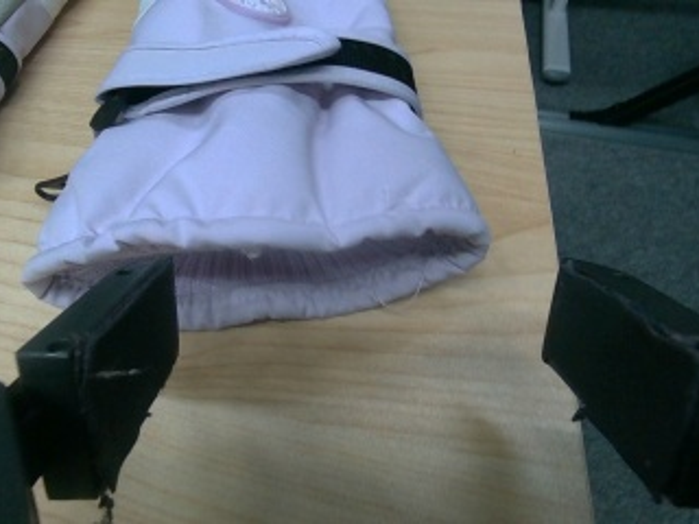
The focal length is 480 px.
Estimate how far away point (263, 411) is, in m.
0.116
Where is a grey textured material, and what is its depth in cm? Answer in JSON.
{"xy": [654, 212], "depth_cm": 95.1}
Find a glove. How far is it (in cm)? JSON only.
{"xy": [265, 169], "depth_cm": 11.2}
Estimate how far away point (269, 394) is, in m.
0.119
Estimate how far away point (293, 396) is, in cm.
11.8
